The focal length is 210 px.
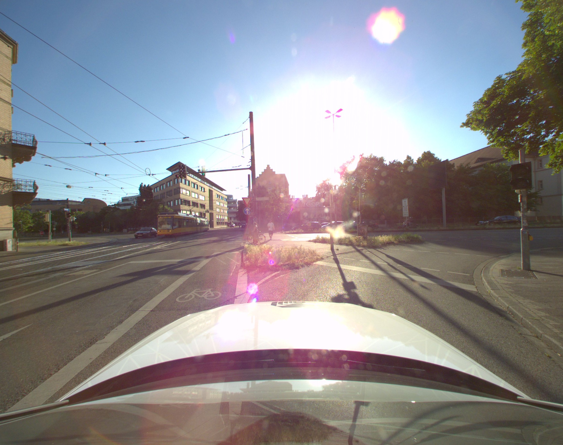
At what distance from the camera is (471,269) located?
6552 millimetres

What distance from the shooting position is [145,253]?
11.8m

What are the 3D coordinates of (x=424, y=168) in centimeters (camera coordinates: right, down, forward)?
(2493, -930, 3779)

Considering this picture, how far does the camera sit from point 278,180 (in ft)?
261

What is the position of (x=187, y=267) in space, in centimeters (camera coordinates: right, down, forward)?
(-350, 163, 750)

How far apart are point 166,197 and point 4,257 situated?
226 feet

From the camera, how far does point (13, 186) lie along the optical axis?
1547 cm

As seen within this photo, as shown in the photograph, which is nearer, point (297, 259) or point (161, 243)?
point (297, 259)

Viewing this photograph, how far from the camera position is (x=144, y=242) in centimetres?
1995

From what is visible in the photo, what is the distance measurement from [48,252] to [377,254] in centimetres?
2068

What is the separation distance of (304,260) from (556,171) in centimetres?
1120

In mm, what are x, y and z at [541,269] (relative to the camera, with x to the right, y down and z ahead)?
(7246, 1345, 5964)

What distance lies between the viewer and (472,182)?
119 ft

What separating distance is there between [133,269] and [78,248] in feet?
48.5

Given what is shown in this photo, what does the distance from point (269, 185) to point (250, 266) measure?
73.7 meters

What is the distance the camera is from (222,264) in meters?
8.07

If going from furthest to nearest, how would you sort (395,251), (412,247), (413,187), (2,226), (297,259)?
(413,187) > (2,226) > (412,247) > (395,251) > (297,259)

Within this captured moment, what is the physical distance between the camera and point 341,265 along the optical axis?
7.47m

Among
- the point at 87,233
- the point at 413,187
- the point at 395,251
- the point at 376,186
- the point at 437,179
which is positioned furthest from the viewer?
the point at 87,233

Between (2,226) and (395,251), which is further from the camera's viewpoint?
(2,226)

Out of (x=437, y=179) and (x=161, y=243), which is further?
(x=437, y=179)

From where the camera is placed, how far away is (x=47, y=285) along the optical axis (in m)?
5.50

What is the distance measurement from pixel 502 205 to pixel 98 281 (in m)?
52.0
